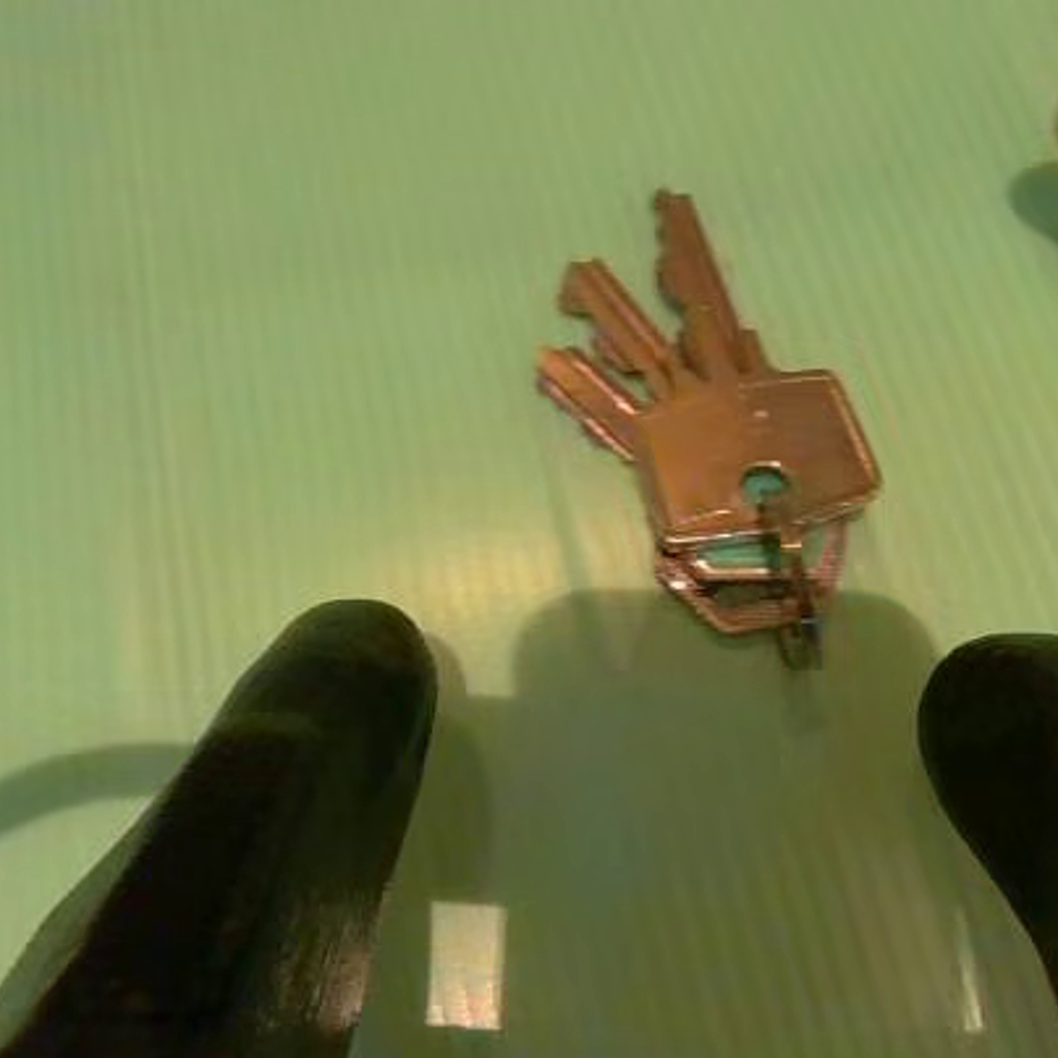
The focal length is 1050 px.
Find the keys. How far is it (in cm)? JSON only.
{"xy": [708, 443], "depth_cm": 12.8}
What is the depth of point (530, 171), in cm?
14.9
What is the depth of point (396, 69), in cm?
15.6
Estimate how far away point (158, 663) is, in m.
0.131
